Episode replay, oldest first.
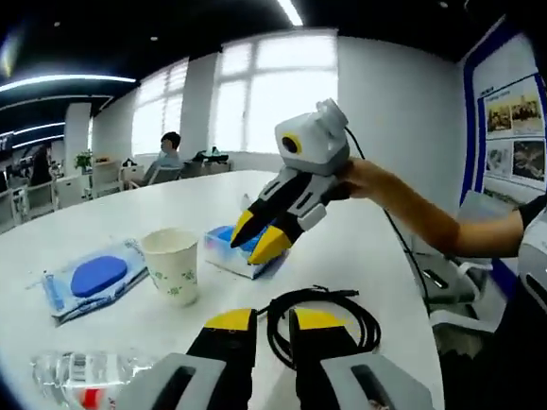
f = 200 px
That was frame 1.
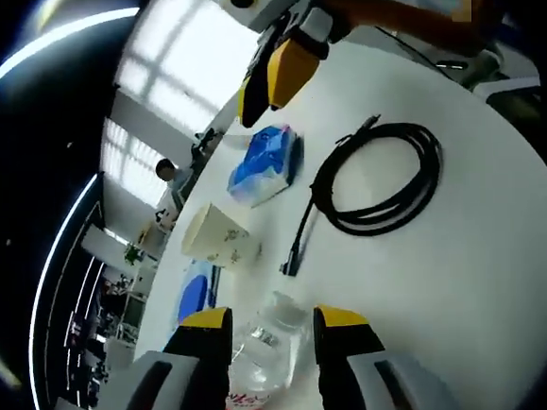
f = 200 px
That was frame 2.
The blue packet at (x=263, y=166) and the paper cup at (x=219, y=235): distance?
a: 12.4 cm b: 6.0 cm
a
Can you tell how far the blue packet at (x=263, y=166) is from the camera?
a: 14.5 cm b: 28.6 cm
b
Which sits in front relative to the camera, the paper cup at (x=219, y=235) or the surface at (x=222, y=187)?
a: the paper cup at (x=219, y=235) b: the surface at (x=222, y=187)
a
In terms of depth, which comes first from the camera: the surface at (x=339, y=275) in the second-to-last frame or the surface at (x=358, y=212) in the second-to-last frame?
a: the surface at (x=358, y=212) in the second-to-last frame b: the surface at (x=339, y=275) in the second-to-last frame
b
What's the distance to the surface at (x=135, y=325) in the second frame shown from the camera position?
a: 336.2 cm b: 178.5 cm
b
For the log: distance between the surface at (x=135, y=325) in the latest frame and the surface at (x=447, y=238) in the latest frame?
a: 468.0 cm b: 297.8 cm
b
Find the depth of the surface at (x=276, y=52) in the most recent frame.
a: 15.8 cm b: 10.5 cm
b
